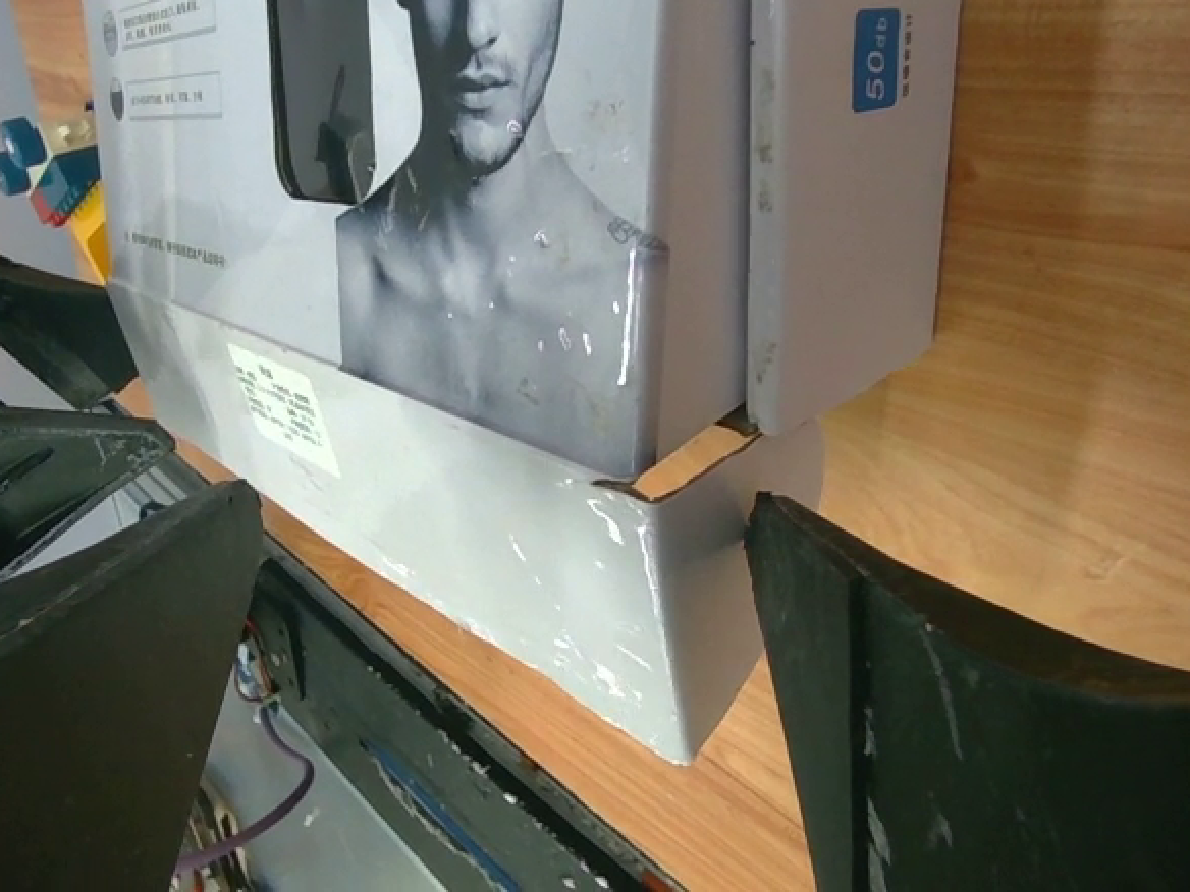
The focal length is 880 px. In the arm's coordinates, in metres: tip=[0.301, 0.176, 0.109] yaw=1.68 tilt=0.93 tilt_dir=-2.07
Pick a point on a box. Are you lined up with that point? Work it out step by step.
Box: at (492, 204)
Spot straight below the gripper: (535, 488)
Offset right in the image ≈ -0.013 m
Offset up in the image ≈ 0.048 m
Image right, in the arm's axes = (cos(yaw), sin(yaw)) = (cos(1.68), sin(1.68)) = (-0.109, 0.994)
Image up, in the arm's axes = (-sin(yaw), cos(yaw)) = (-0.994, -0.109)
Move = offset right × image right + offset up × image up = -0.013 × (-0.109, 0.994) + 0.048 × (-0.994, -0.109) = (-0.046, -0.018) m
Target = tip + move = (0.301, 0.176) + (-0.046, -0.018) = (0.255, 0.158) m
Distance to move = √((-0.046)² + (-0.018)²) = 0.049 m
Lined up (within 0.02 m)? 0.049 ≥ 0.02, so no
